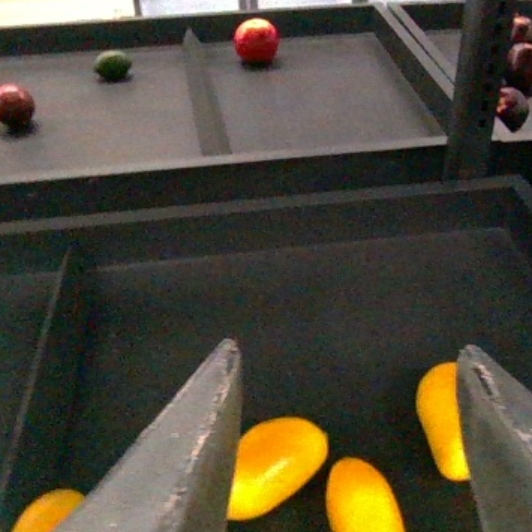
Prompt: Could you tell me how far to the left or right the yellow fruit at pixel (366, 522) is from the fingers?
[a] right: 2 inches
[b] left: 2 inches
Response: a

Prompt: Along the approach direction, how far is the yellow fruit at pixel (366, 522) past the fingertips?
[a] 8 inches
[b] 17 inches
Response: a

